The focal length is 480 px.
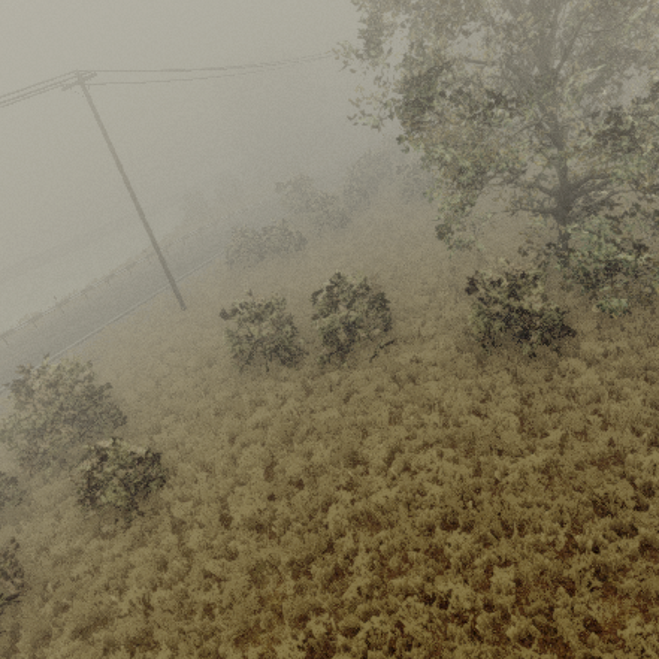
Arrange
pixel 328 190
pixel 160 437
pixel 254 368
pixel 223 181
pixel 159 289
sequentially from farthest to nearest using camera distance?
pixel 223 181, pixel 328 190, pixel 159 289, pixel 254 368, pixel 160 437

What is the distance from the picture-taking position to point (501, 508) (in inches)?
378

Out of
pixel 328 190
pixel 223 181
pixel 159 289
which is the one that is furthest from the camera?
pixel 223 181

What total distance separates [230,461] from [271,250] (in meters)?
18.9

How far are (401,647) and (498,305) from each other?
335 inches

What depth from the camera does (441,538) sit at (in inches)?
376

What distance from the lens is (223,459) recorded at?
1353cm

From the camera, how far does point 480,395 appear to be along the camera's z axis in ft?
42.4

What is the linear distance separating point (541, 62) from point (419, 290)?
8.77 metres

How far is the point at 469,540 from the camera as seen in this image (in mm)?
9298

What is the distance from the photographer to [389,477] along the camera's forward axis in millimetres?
11242

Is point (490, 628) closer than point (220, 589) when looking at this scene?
Yes

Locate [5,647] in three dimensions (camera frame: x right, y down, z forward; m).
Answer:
(-6.86, 6.72, 10.39)

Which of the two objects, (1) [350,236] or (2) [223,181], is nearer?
(1) [350,236]

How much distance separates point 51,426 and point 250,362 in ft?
21.5

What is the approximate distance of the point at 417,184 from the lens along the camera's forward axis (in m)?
30.1

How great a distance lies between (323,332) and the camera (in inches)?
604

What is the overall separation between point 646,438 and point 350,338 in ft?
30.0

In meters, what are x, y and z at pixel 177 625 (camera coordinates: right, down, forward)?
(-3.00, 5.82, 9.63)

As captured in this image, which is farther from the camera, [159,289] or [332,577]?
[159,289]

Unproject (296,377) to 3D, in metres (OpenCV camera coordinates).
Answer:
(-1.11, 1.60, 16.31)
